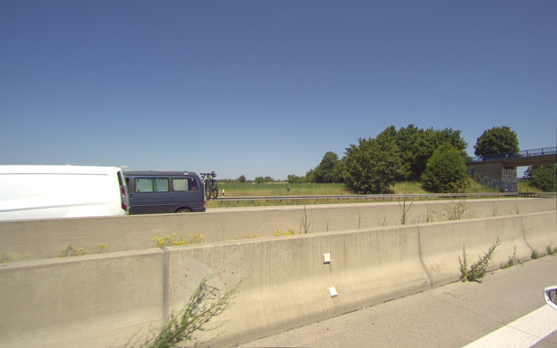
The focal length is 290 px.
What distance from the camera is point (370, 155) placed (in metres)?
36.8

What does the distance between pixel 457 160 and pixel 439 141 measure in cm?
1609

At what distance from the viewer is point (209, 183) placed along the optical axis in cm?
742

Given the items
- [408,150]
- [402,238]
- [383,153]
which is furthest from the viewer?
[408,150]

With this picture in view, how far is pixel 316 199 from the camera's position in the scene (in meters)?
26.8

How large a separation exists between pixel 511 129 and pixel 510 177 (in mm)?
13007

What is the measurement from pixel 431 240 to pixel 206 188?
204 inches

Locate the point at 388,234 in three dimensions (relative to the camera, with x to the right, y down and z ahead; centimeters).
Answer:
(149, 77, 393)

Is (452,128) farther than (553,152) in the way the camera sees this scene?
Yes

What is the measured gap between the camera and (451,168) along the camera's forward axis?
43362 mm

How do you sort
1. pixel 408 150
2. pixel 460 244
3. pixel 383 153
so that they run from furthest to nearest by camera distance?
pixel 408 150
pixel 383 153
pixel 460 244

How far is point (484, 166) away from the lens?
5548 cm

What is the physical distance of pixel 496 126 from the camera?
6270 cm

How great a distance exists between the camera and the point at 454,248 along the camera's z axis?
4.75m

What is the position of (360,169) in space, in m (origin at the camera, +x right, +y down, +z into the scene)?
(10.35, -0.83, 37.14)

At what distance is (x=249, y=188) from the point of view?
12574mm

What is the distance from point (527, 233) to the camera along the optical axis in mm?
6189

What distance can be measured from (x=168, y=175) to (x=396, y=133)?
74155 mm

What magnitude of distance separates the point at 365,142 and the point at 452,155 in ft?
56.3

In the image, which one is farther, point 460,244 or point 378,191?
point 378,191

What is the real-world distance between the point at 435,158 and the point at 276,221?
152ft

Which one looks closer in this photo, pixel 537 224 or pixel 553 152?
pixel 537 224

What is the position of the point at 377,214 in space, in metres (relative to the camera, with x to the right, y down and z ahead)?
(2.40, 0.92, 7.07)
